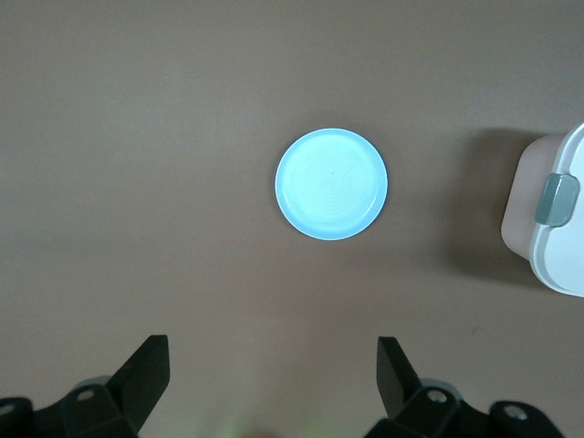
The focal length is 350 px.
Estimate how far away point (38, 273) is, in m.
0.67
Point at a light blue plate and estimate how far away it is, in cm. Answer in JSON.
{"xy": [331, 175], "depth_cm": 59.6}
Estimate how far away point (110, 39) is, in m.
0.58
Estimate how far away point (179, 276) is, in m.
0.65
